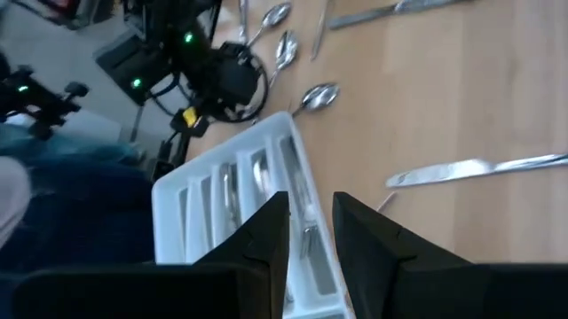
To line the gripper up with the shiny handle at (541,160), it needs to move 25 centimetres to the right.
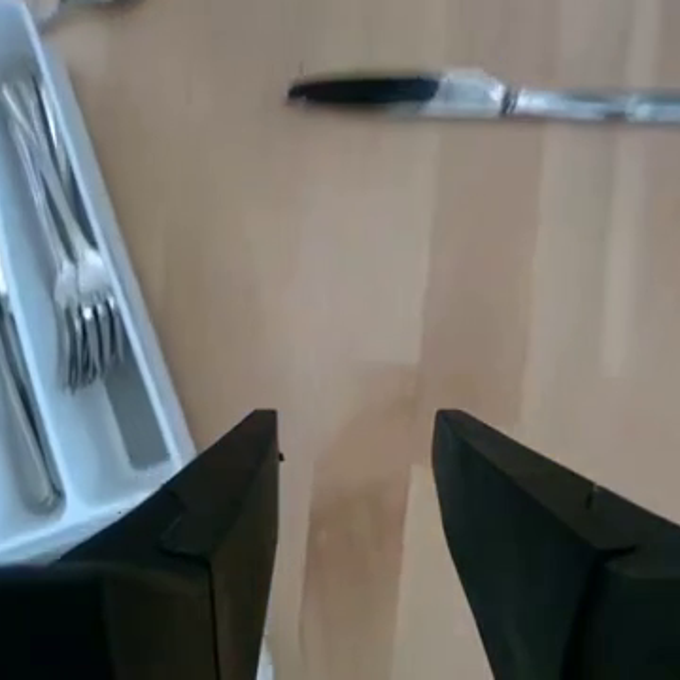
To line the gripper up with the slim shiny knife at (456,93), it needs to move 7 centimetres to the right.
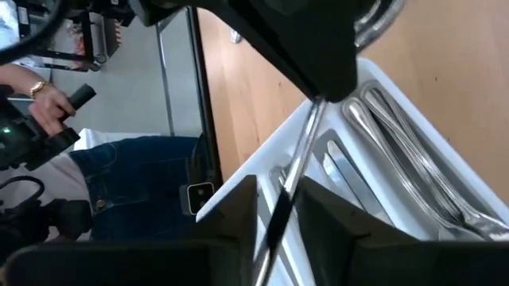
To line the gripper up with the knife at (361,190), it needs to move 9 centimetres to the right.
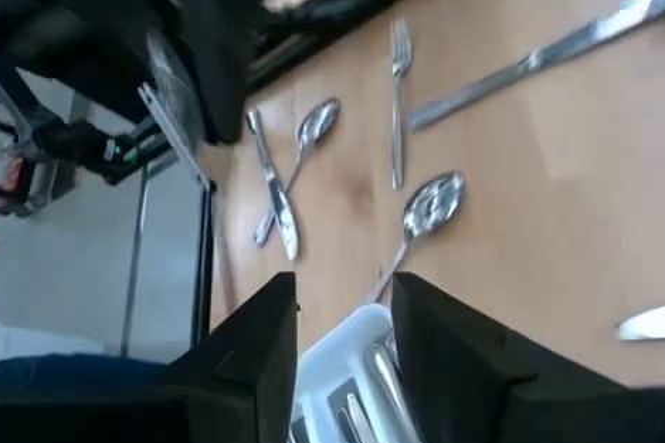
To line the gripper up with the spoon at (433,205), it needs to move 10 centimetres to the right.
